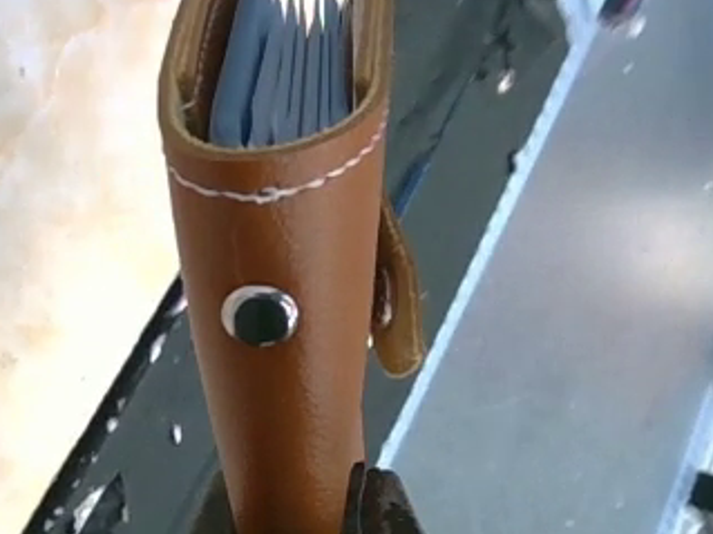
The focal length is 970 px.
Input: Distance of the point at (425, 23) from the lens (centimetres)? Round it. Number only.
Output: 35
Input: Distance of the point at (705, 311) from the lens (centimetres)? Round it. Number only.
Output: 68
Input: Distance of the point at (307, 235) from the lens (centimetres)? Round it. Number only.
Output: 8
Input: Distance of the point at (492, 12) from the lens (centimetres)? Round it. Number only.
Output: 38
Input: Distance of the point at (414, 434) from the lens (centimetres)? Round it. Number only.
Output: 37
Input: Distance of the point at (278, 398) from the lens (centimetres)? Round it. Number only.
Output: 9
